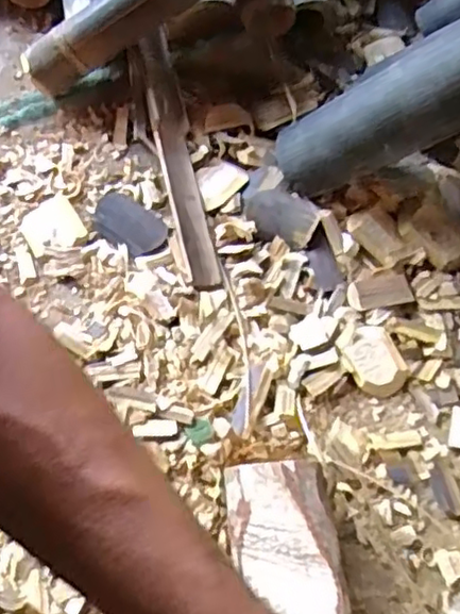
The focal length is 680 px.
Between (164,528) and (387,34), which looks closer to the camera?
(164,528)

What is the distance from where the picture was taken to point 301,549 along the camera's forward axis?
480mm

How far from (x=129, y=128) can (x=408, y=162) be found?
0.261 meters

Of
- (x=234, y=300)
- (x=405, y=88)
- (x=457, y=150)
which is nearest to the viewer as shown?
(x=405, y=88)

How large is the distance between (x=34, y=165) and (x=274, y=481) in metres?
0.344

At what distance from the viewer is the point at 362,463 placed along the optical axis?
56.0 cm

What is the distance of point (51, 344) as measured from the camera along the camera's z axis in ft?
0.957

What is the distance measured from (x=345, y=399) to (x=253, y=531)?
145 millimetres

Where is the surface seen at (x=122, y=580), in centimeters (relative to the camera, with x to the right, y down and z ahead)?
(-4.1, 9.9, 27.1)

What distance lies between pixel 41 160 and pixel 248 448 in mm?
313

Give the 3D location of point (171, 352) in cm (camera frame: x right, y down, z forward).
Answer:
(-4.9, 3.5, 56.3)

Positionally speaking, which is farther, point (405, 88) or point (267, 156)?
point (267, 156)

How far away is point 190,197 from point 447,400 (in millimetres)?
264

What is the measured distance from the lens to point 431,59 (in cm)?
51.0

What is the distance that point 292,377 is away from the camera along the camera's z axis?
0.569m

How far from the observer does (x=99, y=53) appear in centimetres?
60.6

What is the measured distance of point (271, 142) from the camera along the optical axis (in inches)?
25.33

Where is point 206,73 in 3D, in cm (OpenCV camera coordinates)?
(-2.1, -22.9, 64.2)

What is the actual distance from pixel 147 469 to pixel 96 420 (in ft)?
0.091

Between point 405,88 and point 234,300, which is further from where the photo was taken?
point 234,300

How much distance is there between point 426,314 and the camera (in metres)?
0.599

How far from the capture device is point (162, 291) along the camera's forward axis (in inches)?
22.74

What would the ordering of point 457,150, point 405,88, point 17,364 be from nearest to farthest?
1. point 17,364
2. point 405,88
3. point 457,150
